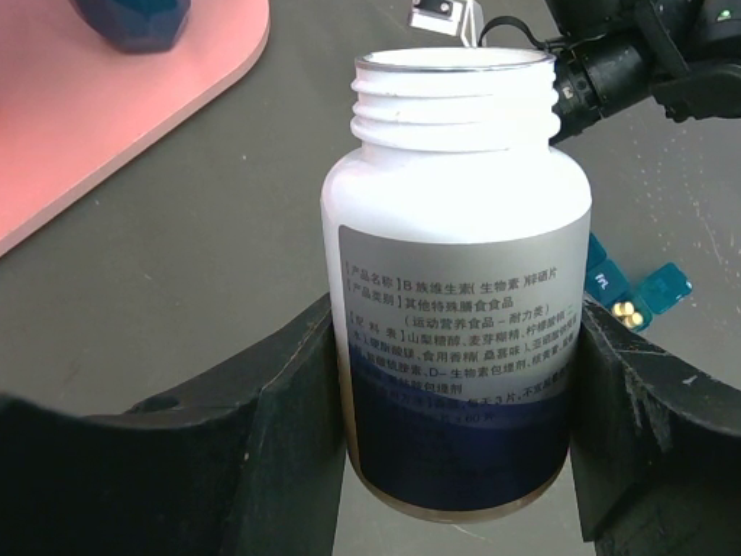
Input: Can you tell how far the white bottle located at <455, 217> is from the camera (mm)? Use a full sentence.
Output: From where the picture was taken, the white bottle located at <455, 217> is about 86 millimeters away.
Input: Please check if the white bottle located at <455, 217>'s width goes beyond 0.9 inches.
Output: yes
